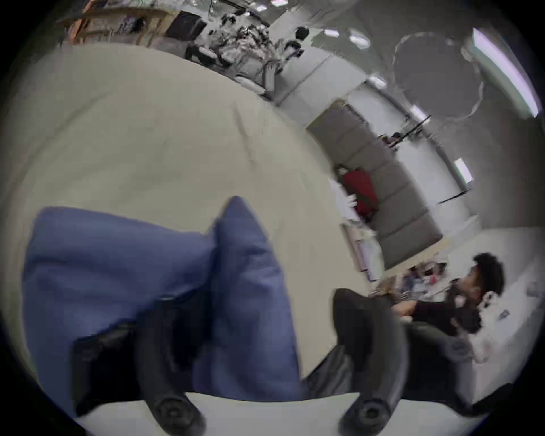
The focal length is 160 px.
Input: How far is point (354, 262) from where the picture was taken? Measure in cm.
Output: 41.2 centimetres
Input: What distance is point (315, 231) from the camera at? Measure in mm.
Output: 323 millimetres
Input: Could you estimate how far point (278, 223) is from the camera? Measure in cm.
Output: 24.6 centimetres
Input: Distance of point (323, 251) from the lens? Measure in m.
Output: 0.308 metres
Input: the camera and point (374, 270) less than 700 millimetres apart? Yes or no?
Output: yes
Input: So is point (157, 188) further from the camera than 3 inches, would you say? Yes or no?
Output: yes
